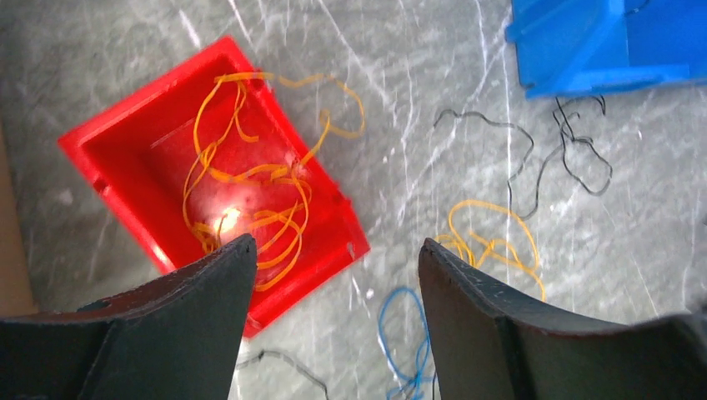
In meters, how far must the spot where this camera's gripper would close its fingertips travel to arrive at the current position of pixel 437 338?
0.05

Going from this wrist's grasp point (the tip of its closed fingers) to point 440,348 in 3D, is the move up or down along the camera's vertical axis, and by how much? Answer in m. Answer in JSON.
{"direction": "down", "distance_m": 0.028}

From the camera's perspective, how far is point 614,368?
43 millimetres

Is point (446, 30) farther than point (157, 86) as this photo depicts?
Yes

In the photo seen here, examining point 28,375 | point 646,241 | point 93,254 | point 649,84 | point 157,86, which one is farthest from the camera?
point 646,241

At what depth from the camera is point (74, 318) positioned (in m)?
0.06

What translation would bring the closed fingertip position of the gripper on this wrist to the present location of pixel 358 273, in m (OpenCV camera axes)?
(0.011, 0.047, 0.174)

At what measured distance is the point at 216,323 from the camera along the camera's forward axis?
104mm

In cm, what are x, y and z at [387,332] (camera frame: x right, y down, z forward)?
(3.2, 12.0, 33.1)

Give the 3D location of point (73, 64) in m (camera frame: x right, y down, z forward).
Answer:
(-0.215, -0.106, 0.274)

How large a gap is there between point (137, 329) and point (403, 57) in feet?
1.02

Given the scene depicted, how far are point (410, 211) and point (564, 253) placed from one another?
17.2 centimetres

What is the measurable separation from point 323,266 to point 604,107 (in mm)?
323

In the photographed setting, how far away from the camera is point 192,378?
89mm

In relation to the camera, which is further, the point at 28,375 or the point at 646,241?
the point at 646,241

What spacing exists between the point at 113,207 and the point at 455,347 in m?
0.21

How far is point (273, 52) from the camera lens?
0.30m

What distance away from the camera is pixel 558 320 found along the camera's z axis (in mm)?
66

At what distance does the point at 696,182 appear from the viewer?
1.287 feet

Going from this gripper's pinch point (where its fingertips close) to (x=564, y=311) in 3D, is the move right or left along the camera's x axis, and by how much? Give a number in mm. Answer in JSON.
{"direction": "right", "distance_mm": 52}

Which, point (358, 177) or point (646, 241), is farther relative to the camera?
point (646, 241)

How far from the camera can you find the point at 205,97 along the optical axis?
0.839ft

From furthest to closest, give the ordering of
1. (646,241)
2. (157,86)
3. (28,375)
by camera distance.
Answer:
(646,241), (157,86), (28,375)

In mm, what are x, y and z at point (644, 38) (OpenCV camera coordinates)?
(284, -159, 346)

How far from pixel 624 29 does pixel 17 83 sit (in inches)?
21.38

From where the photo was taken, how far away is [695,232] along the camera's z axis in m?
0.40

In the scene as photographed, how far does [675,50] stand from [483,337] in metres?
0.40
